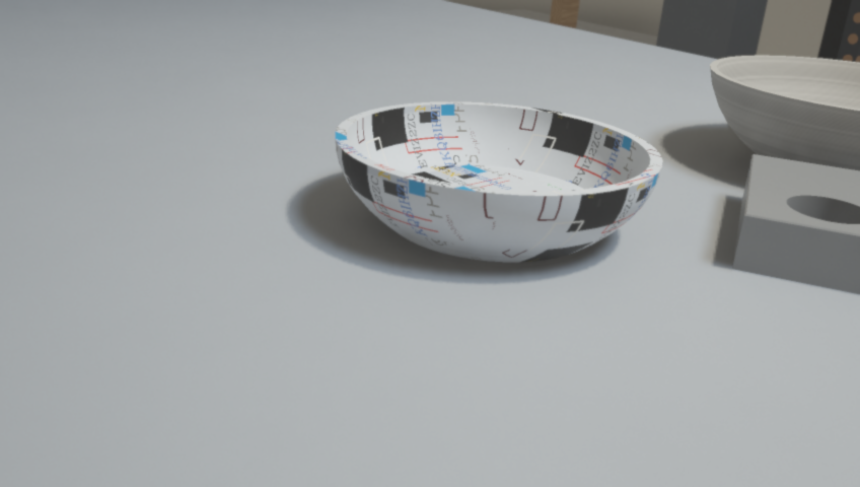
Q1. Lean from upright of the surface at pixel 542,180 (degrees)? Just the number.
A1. 90

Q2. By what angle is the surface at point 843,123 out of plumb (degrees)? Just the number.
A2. 17

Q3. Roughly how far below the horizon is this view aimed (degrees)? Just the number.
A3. 23

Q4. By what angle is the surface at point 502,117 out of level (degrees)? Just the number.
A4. 81

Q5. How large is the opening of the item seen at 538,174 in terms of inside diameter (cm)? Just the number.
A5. 10.3

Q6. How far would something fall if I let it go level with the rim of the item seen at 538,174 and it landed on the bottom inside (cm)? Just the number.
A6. 2.2

